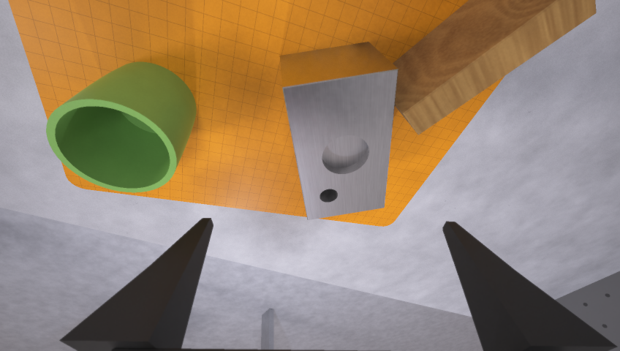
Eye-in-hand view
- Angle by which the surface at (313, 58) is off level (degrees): 90°
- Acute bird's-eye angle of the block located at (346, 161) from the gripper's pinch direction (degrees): 82°
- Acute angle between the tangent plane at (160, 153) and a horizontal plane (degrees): 88°
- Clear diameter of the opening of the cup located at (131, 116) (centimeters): 5.2 cm
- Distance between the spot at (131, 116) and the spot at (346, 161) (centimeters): 15.7 cm
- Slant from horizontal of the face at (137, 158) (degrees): 89°
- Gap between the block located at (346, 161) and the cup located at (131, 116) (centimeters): 6.3 cm
